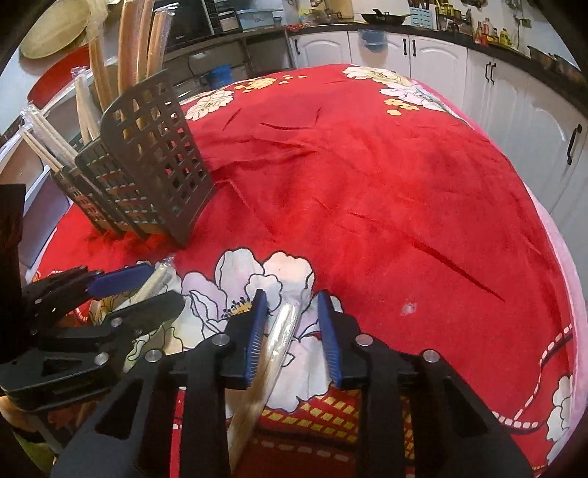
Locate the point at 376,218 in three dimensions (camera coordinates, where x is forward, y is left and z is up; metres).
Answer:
(0.136, -0.053, 0.015)

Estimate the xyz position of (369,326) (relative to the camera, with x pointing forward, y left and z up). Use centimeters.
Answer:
(10.0, -3.8, -4.1)

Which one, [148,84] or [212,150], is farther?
[212,150]

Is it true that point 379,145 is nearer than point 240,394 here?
No

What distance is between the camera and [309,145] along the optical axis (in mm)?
185

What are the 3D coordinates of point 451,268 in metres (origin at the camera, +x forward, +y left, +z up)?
(0.105, -0.090, -0.015)

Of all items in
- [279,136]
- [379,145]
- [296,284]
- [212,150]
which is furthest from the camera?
[212,150]

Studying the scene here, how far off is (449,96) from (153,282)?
1.799 meters

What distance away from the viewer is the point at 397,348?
0.089 metres

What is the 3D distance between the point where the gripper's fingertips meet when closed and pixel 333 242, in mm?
44

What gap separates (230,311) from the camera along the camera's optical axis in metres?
0.123

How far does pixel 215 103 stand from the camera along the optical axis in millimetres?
352

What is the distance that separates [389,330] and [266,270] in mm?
77

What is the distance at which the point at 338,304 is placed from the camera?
0.108 metres

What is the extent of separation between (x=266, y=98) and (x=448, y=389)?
403mm

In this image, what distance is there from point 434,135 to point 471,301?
167mm

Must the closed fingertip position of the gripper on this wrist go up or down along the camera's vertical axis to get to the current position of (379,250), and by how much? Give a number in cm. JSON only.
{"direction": "up", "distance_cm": 3.1}

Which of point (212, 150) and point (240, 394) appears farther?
point (212, 150)

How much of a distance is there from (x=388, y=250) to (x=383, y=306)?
34 mm

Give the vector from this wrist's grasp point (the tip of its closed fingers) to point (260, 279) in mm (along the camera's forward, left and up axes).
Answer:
(1, 20, 14)

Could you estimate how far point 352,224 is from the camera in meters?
0.136

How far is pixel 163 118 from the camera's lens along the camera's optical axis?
12.4 centimetres

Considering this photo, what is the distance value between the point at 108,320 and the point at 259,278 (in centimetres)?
9.3

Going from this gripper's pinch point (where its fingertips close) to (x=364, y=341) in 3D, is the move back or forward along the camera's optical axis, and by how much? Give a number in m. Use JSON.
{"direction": "back", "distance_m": 0.053}

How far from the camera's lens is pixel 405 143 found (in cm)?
17.0

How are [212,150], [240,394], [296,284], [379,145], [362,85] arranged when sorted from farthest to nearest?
1. [362,85]
2. [212,150]
3. [379,145]
4. [296,284]
5. [240,394]

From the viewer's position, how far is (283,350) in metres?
0.102
